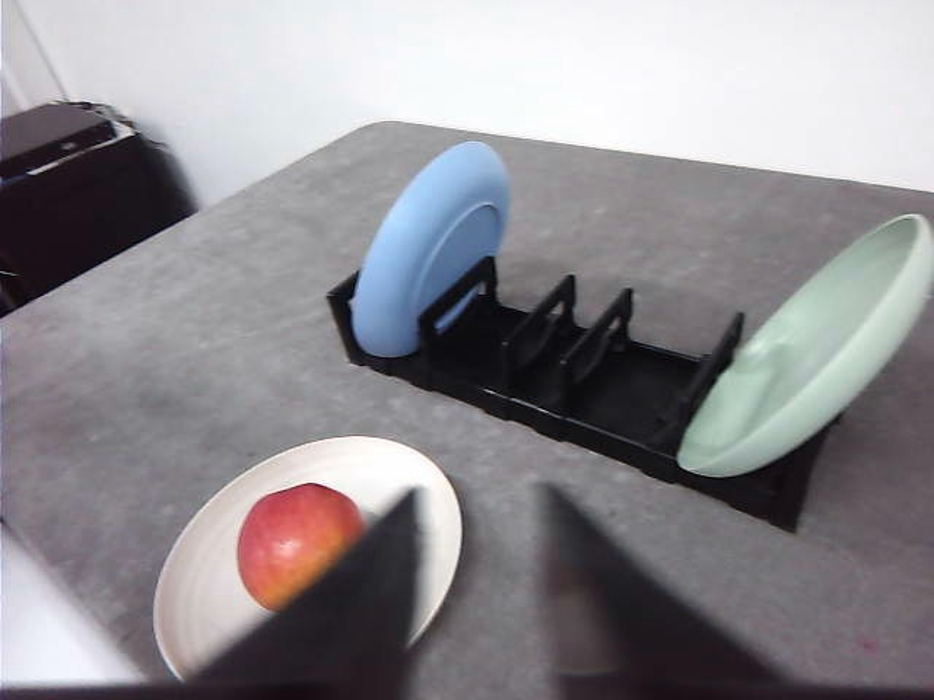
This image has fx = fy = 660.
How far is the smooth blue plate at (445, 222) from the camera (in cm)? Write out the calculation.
Physical size ≈ 18.4 cm
Edge pixels: (354, 336), (500, 161)
Size in pixels = √((500 - 354)² + (336 - 161)²) = 228 px
Distance from the camera = focal length × physical size / size in pixels = 660 × 18.4 / 228 = 53.3 cm
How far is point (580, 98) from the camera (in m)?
0.885
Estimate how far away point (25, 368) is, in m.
0.709
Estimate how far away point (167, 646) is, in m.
0.399
